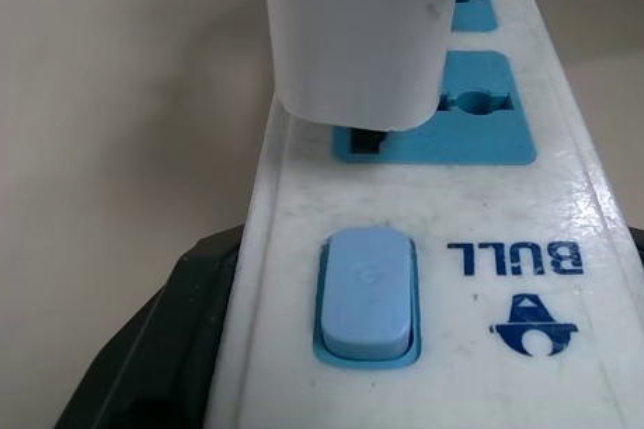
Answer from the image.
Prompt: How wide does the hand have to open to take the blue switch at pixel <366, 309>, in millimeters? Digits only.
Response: 12

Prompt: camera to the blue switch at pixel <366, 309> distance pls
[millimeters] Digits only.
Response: 67

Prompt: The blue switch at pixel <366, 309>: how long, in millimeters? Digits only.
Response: 18

